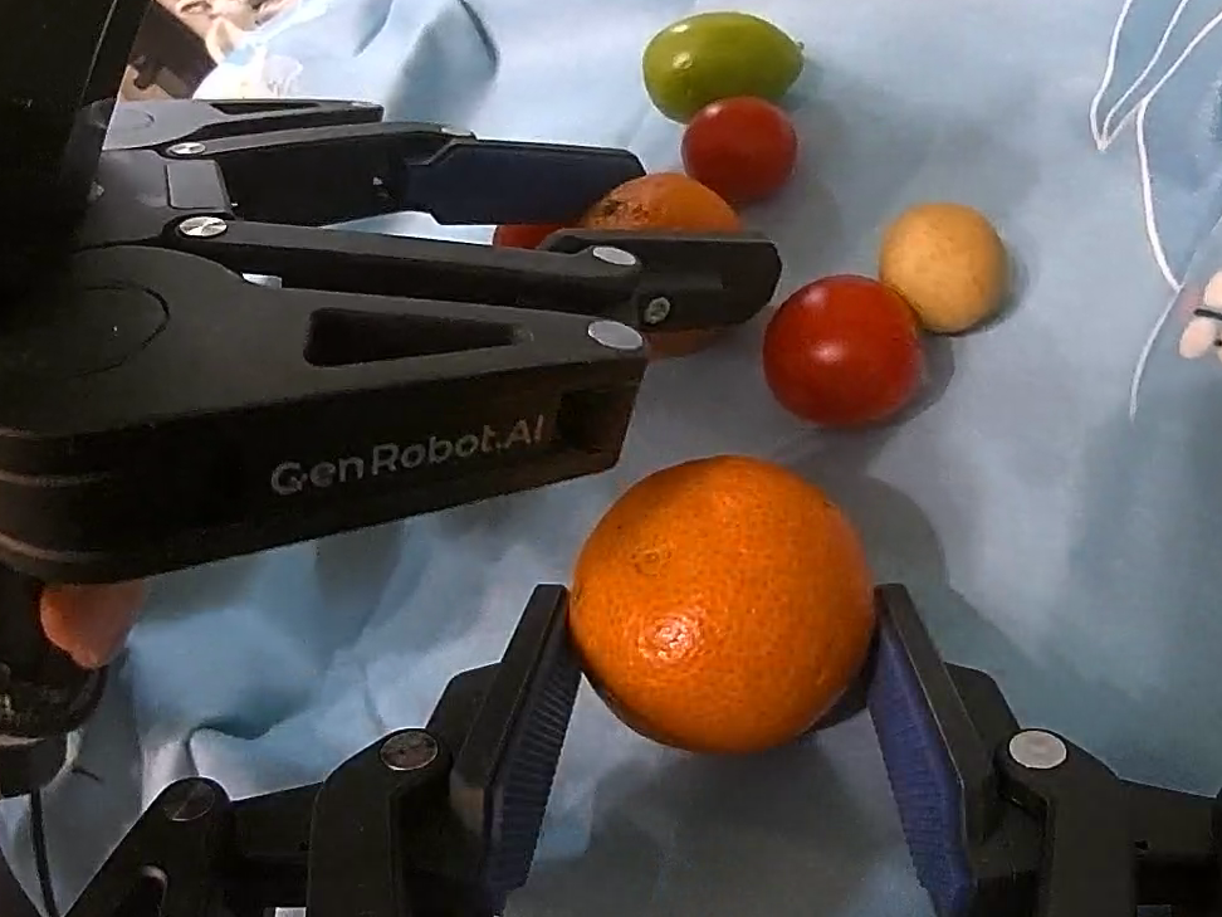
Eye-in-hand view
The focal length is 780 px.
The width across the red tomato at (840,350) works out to 0.029 m.
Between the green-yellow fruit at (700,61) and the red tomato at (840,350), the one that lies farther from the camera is the green-yellow fruit.
